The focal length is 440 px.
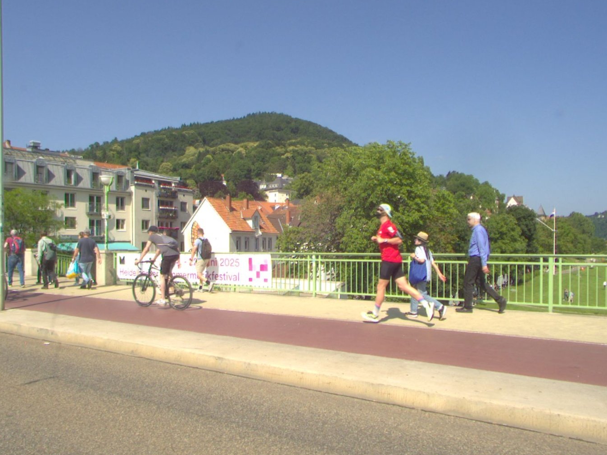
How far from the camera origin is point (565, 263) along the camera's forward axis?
8284mm

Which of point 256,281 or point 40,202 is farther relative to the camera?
point 40,202

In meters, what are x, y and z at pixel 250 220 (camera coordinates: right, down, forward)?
(-6.87, -0.84, 56.33)

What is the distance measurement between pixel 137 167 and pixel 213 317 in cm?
5898

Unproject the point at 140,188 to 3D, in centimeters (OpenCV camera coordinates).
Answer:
(-2104, -481, 5602)

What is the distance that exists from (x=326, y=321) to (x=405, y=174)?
25.4m

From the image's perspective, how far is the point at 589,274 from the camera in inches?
318

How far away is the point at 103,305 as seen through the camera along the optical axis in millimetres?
9475

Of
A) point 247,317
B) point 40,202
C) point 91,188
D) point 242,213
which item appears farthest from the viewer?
point 242,213

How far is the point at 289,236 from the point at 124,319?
2718 centimetres

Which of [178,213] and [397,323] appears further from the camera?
[178,213]

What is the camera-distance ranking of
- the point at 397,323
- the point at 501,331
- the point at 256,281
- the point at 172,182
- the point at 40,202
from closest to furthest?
the point at 501,331 < the point at 397,323 < the point at 256,281 < the point at 40,202 < the point at 172,182

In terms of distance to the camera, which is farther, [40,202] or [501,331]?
[40,202]

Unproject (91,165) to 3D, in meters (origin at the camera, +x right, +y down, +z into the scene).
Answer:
(-27.40, -7.66, 55.94)

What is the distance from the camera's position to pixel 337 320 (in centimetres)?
780

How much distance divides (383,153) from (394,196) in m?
4.26

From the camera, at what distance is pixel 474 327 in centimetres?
718

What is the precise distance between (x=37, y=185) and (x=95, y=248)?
40.9 metres

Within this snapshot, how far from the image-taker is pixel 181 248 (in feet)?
29.3

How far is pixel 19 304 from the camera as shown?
379 inches

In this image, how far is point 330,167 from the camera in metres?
37.9

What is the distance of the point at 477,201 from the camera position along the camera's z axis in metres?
61.1

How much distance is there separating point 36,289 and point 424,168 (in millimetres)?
27710
